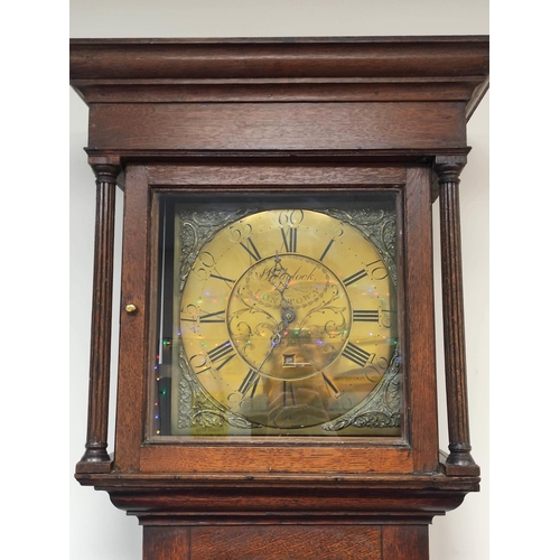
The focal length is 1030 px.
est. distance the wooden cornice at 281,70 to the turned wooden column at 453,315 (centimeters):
38
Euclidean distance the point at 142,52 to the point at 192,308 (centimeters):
33
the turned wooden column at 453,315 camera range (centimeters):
130
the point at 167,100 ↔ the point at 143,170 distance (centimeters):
10
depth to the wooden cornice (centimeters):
130
